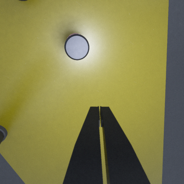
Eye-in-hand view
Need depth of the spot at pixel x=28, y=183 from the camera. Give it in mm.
~728 mm.
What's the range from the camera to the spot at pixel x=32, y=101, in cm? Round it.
~51 cm.
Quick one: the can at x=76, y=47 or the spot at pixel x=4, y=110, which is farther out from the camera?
The spot at pixel x=4, y=110.
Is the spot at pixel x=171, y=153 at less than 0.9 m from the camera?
No.
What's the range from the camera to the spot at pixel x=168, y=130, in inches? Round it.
~63 in.
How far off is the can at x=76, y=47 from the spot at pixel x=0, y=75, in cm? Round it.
~32 cm.
